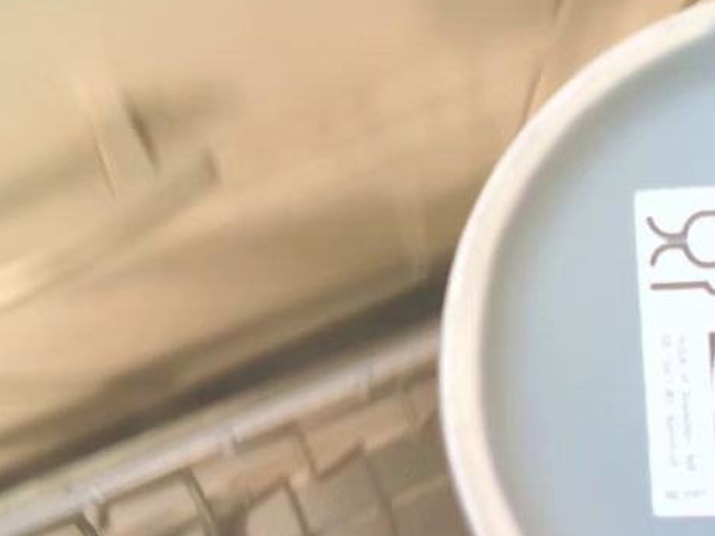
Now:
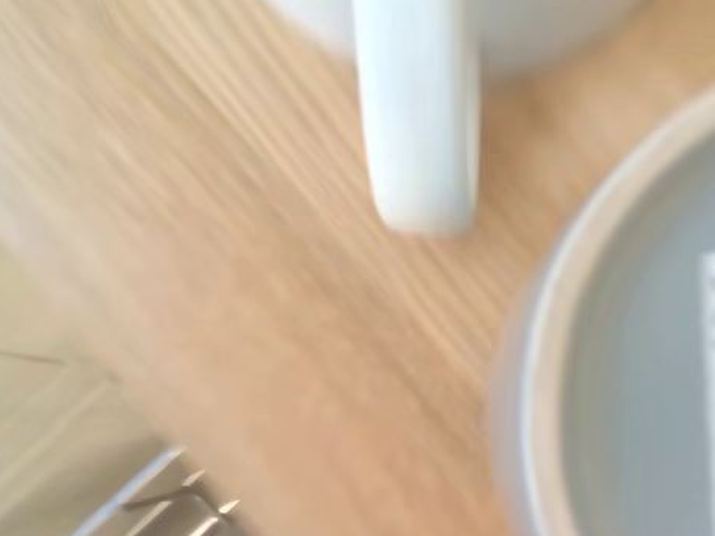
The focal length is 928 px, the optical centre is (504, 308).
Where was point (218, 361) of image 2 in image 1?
out of view
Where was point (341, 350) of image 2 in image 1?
out of view
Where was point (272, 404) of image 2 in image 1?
out of view
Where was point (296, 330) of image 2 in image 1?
out of view
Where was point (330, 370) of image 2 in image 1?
out of view
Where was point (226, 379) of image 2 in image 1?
out of view
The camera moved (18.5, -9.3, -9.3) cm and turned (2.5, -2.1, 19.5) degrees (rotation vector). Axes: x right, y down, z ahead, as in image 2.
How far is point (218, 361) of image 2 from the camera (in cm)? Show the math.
In image 1: out of view, so can't triangulate
Estimated depth ≈ 18.9 cm
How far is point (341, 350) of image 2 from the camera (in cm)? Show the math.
In image 1: out of view, so can't triangulate
Estimated depth ≈ 19.0 cm
